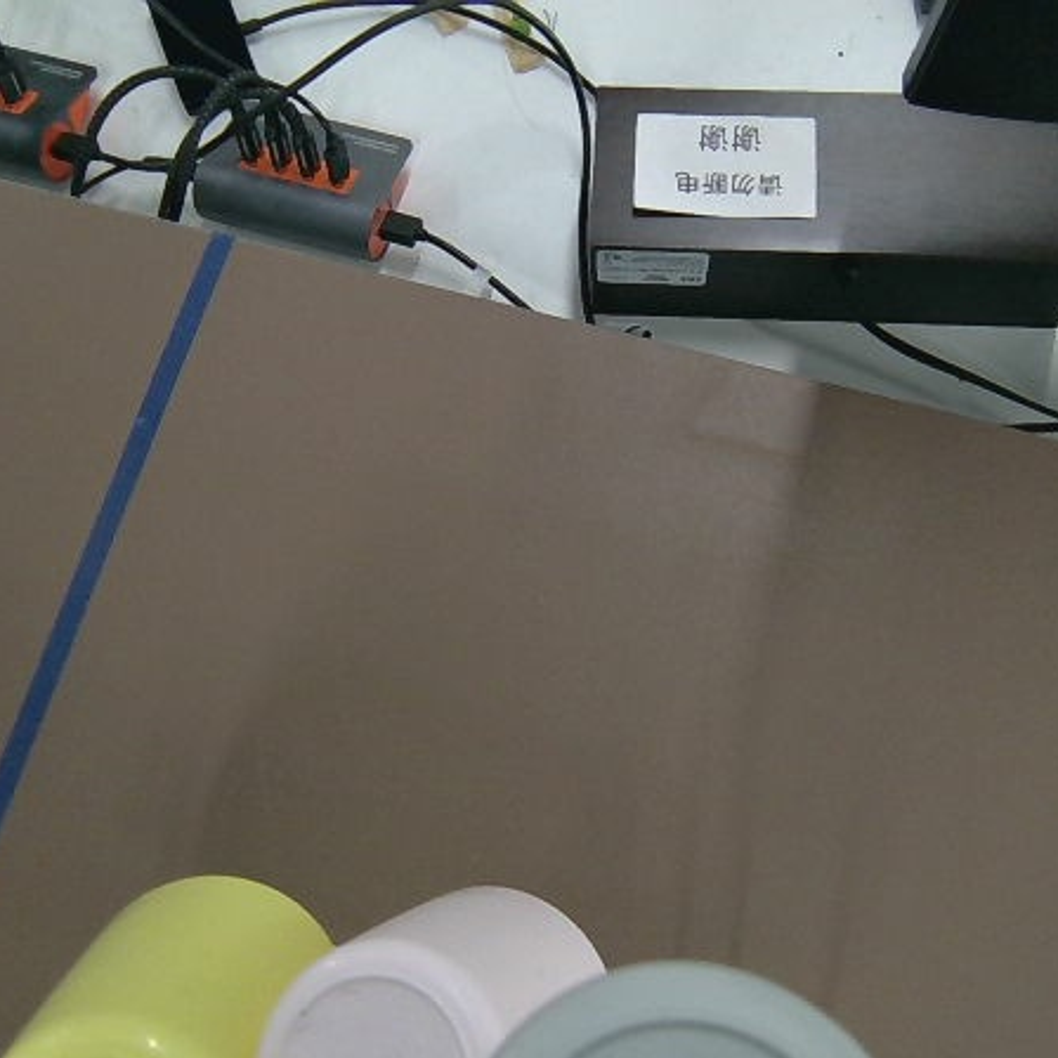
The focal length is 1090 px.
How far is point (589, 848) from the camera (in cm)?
38.6
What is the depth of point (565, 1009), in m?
0.14
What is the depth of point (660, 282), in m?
0.50
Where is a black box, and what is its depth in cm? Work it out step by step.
Position in the image: (955, 218)
Edge pixels: (849, 321), (855, 96)
Span in the image = √((855 − 849)² + (321 − 96)²) = 225 px
Actual span ≈ 9.8 cm
Depth = focal length × actual span / span in the image = 1090 × 9.8 / 225 = 47.5 cm
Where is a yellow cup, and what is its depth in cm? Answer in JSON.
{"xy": [142, 1040], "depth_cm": 22.5}
